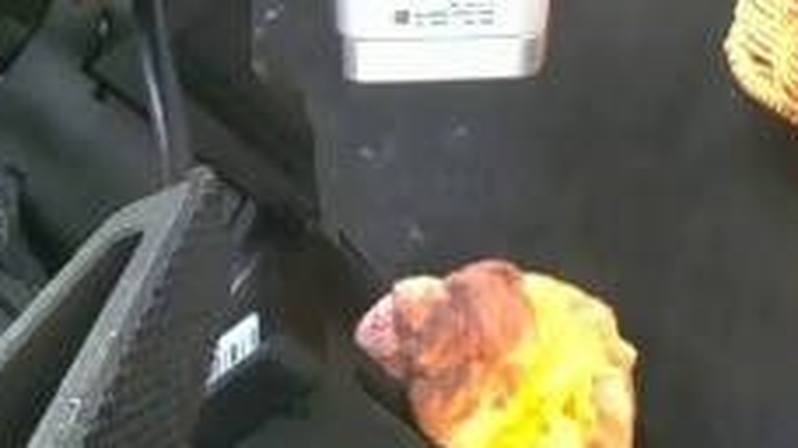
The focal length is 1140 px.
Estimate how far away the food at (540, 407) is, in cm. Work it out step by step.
True span ≈ 5.7 cm
Endpoints: (414, 407), (635, 407)
Span in pixels = 635 - 414 = 221 px
Depth = focal length · true span / span in pixels = 1140 · 5.7 / 221 = 29.4 cm
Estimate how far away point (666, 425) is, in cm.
32.3
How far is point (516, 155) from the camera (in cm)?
37.3
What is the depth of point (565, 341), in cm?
28.5
